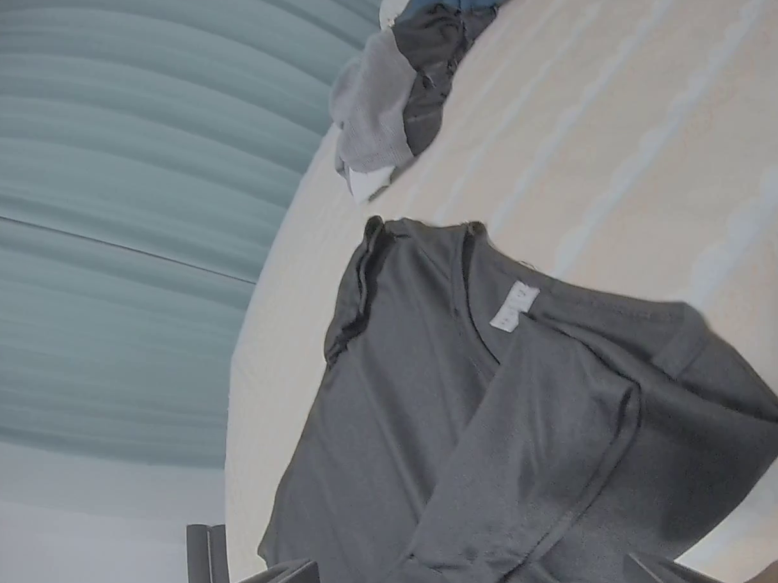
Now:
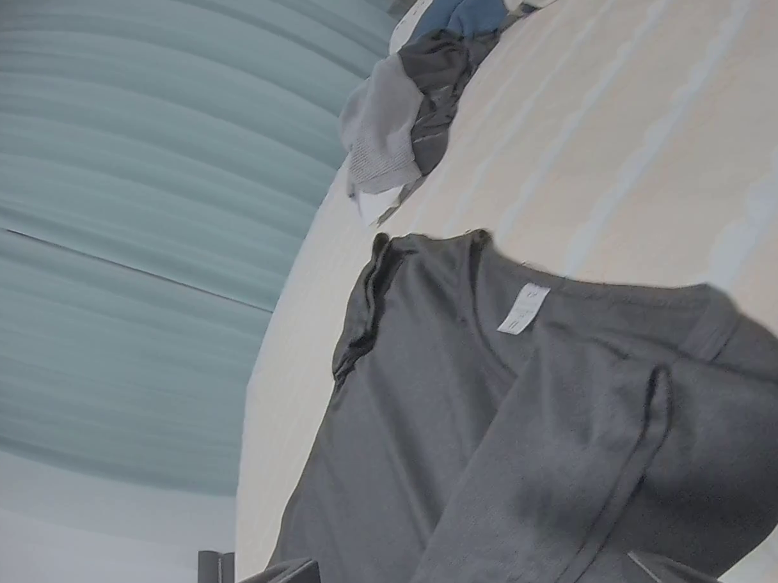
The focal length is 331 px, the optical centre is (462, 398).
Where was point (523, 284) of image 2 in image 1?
[514, 282]
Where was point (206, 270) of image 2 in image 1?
[189, 241]
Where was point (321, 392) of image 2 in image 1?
[312, 370]
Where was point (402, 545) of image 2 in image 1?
[397, 521]
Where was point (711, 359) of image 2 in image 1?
[679, 373]
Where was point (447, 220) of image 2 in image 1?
[439, 206]
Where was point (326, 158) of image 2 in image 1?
[315, 125]
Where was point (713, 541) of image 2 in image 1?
[670, 528]
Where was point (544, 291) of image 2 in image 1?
[534, 291]
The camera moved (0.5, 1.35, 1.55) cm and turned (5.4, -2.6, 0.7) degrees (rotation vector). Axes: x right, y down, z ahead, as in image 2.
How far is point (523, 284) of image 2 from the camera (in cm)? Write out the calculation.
Same point in image 1: (514, 282)
Lens distortion: small
Corrected for the turn = (514, 282) rotated by (-5.4, 2.6, -0.7) degrees = (527, 315)
Parallax in y = 315 − 284 = 31 px
Pixels from centre = 315 − 398 = -83 px
Depth = (focal length × move down − pixels from centre × move ahead) / parallax = (331 × 1.35 − (-83) × 1.55) / 31 = (446.85 − (-128.65)) / 31 = 575.5 / 31 = 18.6 cm
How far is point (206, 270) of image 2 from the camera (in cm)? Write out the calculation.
Same point in image 1: (189, 241)
Lens distortion: too large to triangulate
Estimated depth ≈ 124.9 cm
